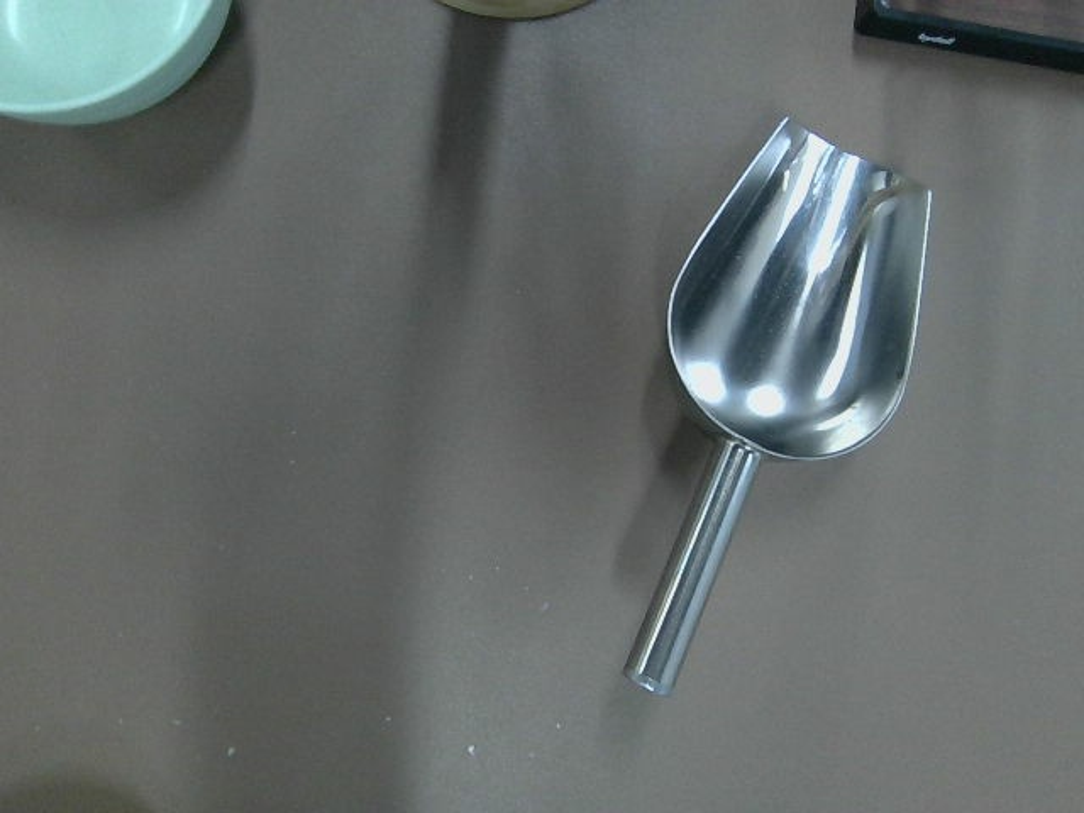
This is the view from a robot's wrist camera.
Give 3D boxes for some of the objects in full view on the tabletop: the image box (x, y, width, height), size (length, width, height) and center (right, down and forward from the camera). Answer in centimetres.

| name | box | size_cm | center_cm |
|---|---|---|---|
| metal scoop | [625, 120, 307, 574] | [22.4, 9.4, 5.5] | [8.7, -0.3, 30.7] |

